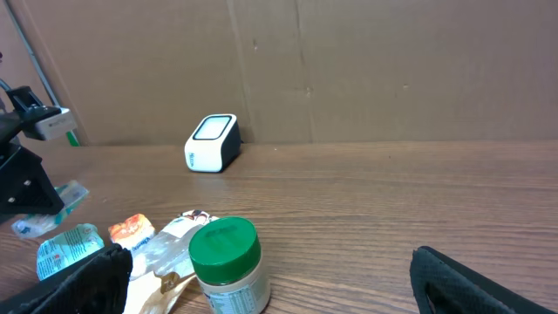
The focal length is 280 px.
From the hand's current position, the jar is to the left.
The photo places the jar at a depth of 25.5 cm.
